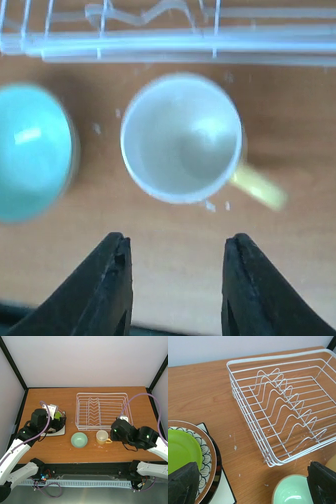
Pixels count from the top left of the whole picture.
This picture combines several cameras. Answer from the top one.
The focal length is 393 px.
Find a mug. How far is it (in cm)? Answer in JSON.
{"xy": [183, 137], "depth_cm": 34.2}
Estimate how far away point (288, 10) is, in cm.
35.0
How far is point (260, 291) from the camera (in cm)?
6.6
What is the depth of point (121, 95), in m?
0.380
